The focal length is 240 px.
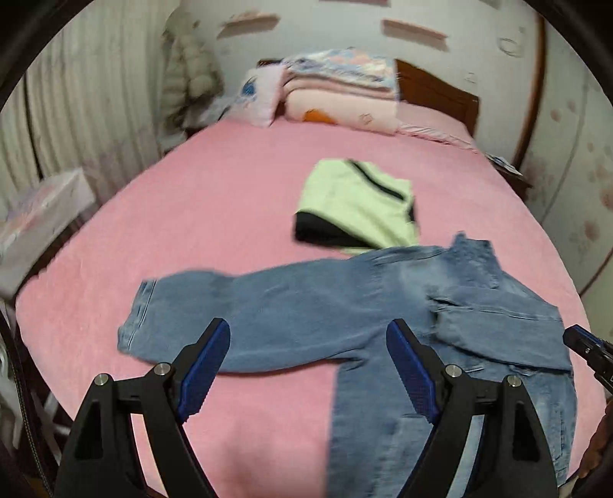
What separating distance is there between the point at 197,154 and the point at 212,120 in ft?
2.832

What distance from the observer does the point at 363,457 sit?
0.691 ft

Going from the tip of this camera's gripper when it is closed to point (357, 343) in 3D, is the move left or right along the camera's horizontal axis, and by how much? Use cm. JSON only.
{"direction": "right", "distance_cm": 7.7}

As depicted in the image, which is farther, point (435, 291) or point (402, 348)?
point (435, 291)

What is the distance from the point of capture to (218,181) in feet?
2.257

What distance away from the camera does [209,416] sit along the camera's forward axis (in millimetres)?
248

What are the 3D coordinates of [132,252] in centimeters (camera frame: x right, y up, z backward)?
(-42.5, 1.9, -46.9)

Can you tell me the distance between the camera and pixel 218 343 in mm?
95

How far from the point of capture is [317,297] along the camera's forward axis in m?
0.395

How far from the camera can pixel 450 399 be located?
5.5 cm

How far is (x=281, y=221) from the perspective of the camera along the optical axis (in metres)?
0.550

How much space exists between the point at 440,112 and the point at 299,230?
161.7cm

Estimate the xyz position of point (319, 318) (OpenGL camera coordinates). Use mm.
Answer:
(23, -91, -362)

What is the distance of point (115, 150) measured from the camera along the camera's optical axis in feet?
3.826

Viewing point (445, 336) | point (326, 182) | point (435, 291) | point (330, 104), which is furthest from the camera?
point (330, 104)

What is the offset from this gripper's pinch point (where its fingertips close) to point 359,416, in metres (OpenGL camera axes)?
(0.071, -0.169, -0.122)

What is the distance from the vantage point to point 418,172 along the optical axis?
81.5 centimetres

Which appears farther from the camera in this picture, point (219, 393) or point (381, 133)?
point (381, 133)

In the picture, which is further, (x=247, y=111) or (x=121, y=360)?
(x=247, y=111)

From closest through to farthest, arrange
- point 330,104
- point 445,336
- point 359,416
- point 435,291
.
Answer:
1. point 359,416
2. point 445,336
3. point 435,291
4. point 330,104

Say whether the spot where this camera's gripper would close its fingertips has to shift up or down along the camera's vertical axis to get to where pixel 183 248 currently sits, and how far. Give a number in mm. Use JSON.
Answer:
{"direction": "up", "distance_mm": 61}

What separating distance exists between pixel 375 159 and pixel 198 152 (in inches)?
29.53

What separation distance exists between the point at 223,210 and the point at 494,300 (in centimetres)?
68.8

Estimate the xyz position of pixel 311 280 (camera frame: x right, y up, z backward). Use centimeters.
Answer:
(1.2, -3.6, -42.0)

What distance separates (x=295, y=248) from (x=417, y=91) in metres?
1.658

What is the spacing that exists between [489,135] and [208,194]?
84.69 inches

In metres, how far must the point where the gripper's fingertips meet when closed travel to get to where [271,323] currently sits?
0.243
